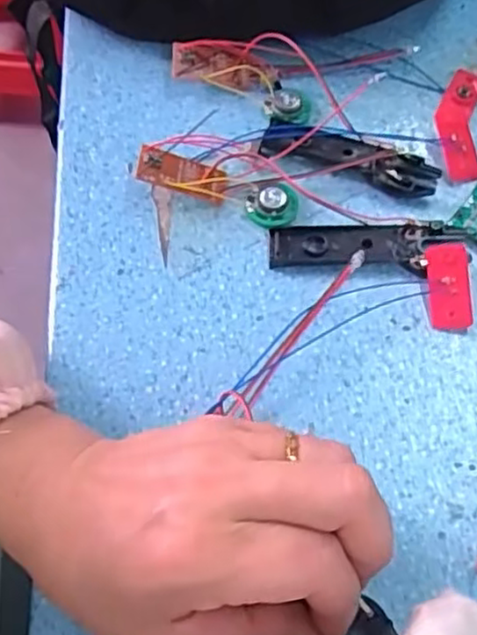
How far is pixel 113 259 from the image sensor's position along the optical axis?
33.8cm

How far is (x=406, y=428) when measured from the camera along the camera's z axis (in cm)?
29.5

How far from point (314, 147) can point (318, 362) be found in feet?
0.39

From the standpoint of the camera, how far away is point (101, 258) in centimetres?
33.8

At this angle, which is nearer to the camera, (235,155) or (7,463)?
(7,463)

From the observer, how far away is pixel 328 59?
0.40 meters

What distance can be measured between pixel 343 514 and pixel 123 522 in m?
0.07

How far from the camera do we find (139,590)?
8.32 inches

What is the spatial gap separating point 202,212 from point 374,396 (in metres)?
0.12

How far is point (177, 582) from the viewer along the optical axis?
0.682 ft

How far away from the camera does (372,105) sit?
0.38 m

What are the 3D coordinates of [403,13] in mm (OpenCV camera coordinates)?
(98, -180, 403)

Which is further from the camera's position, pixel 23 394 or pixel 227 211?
pixel 227 211

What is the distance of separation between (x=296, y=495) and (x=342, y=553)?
24 mm

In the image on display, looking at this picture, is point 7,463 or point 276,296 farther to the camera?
point 276,296

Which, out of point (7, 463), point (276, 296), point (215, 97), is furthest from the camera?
point (215, 97)

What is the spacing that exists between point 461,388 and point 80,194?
207 millimetres

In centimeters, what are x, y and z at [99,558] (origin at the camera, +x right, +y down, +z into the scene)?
(-4.3, 7.4, 22.1)

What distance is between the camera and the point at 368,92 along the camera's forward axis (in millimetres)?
383

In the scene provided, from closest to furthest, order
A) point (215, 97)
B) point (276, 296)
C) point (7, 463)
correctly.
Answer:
point (7, 463), point (276, 296), point (215, 97)

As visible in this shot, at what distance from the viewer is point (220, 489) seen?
217mm

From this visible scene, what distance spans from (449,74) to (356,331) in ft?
0.57

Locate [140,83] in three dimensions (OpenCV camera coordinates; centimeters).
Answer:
(-5.6, -13.4, 39.2)
